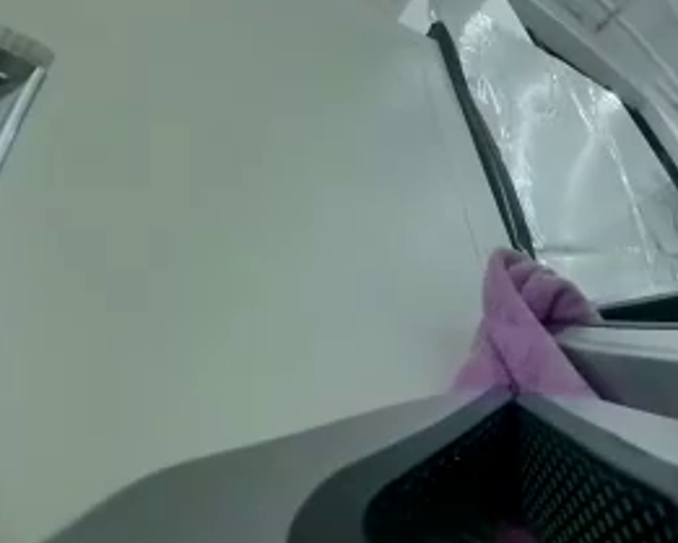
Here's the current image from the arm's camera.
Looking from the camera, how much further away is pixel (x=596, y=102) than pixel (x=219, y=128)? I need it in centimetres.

26.9 centimeters

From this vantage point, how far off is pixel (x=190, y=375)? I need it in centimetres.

12.1 centimeters

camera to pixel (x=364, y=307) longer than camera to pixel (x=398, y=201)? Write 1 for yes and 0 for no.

0

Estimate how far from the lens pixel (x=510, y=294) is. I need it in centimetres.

14.6 centimeters

